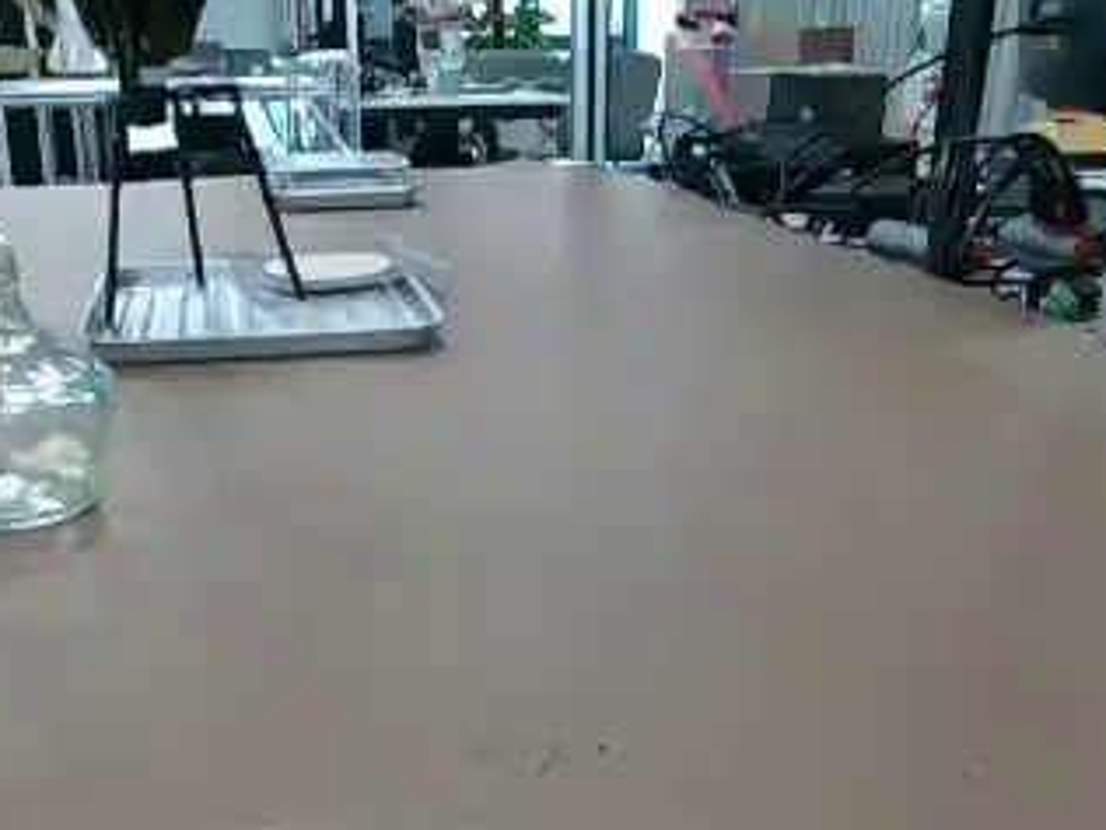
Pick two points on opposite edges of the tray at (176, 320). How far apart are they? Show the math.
Real size ≈ 20.4 cm
Edge pixels: (81, 316), (434, 300)
Size in pixels = √((434 − 81)² + (316 − 300)²) = 353 px
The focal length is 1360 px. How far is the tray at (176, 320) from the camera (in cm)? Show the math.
Distance = focal length × real size ÷ size in pixels = 1360 × 20.4 ÷ 353 = 78.6 cm
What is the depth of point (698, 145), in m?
1.459
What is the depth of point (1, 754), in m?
0.323
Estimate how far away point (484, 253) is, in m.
1.045
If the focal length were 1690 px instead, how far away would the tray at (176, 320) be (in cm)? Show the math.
Distance = focal length × real size ÷ size in pixels = 1690 × 20.4 ÷ 353 = 97.7 cm
